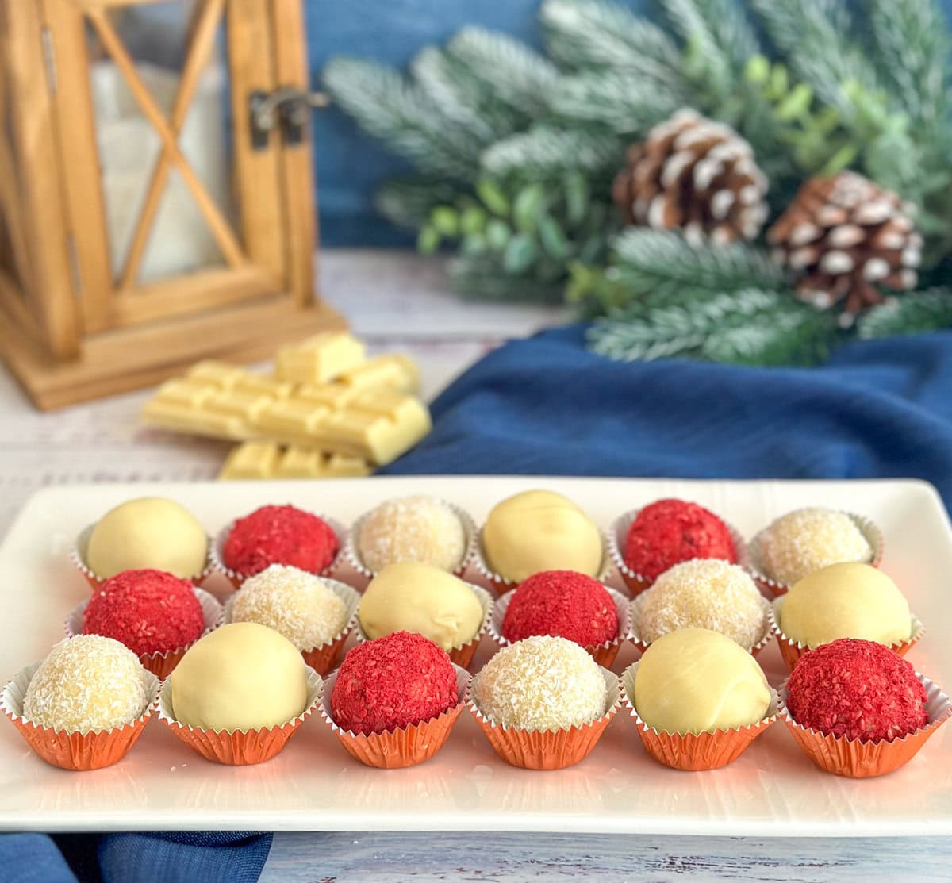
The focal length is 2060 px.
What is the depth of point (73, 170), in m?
0.728
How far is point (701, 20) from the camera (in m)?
0.848
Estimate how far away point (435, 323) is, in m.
0.869
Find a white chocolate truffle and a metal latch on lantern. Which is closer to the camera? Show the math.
White chocolate truffle: pixel (699, 684), depth ~ 53.0 cm
Metal latch on lantern: pixel (282, 113), depth ~ 76.3 cm
Depths: 53.0 < 76.3
Answer: white chocolate truffle
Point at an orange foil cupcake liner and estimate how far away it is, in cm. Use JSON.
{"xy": [239, 739], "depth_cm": 52.8}
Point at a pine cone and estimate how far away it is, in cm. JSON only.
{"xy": [694, 182], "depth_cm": 80.6}
